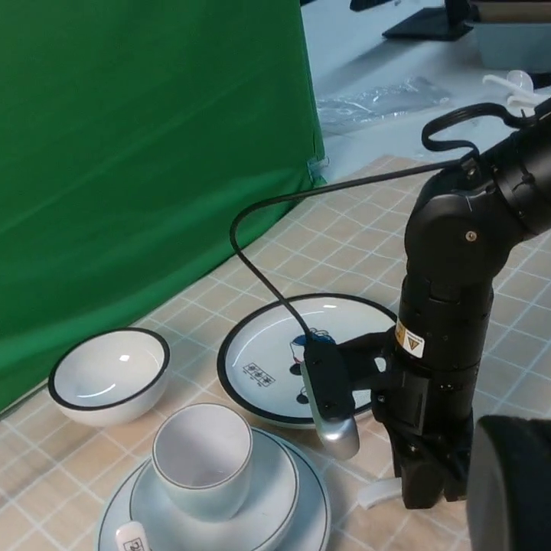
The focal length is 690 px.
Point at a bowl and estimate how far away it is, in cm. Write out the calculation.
Location: (107, 381)
Edges: (49, 390), (167, 367)
Size in the image = sqrt((167 - 49)**2 + (390 - 367)**2) = 120 px
True size ~ 10.7 cm
Depth = focal length * true size / size in the image = 690 * 10.7 / 120 = 61.5 cm
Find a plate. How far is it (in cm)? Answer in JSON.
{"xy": [260, 354], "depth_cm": 70.5}
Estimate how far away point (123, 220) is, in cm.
74.7
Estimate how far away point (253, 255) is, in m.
0.876
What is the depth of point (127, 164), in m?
0.727
